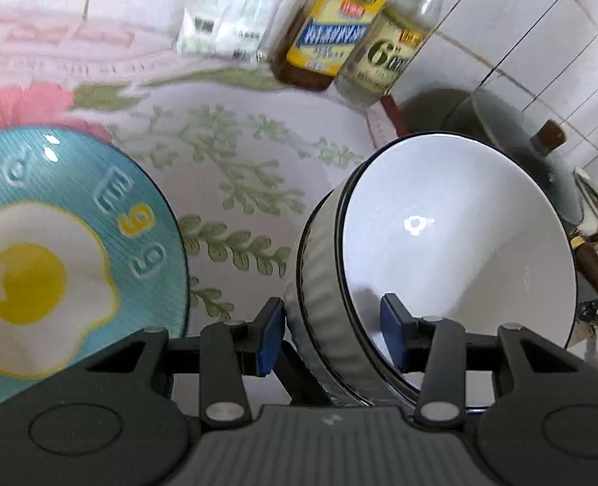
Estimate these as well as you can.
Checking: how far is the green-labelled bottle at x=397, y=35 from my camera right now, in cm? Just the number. 38.2
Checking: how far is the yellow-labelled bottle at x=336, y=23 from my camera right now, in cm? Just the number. 35.7
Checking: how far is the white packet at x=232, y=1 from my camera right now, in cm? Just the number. 33.1
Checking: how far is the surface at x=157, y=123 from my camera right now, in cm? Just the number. 30.6
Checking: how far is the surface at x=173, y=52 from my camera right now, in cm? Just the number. 36.7
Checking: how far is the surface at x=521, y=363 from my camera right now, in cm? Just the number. 7.1
